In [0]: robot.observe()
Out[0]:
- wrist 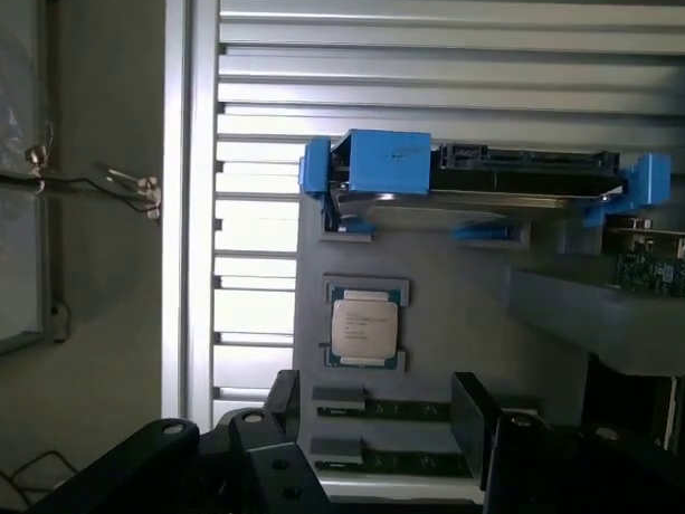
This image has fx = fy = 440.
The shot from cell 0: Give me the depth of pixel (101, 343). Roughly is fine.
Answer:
1.13 m.
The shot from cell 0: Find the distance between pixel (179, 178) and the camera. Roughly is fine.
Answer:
0.30 m.
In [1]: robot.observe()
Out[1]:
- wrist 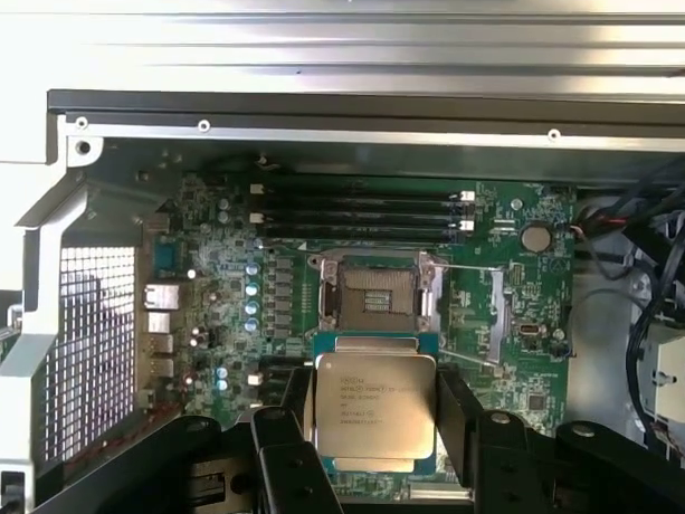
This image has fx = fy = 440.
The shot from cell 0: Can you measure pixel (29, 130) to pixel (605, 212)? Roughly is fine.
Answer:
1.18 m.
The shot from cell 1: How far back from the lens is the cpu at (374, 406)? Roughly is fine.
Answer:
0.14 m.
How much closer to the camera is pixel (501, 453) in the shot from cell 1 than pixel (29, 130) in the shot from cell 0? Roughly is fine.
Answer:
0.89 m.
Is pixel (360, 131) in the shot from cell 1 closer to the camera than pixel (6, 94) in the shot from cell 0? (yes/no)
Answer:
Yes.
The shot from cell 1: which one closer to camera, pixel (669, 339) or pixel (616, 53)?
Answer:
Pixel (669, 339).
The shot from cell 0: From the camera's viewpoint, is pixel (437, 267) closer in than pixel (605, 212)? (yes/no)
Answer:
No.
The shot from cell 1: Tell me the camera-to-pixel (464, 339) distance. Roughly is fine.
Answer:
0.33 m.
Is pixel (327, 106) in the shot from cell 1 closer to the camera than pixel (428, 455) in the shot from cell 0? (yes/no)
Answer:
Yes.
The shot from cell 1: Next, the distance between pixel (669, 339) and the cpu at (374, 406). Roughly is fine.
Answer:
0.20 m.
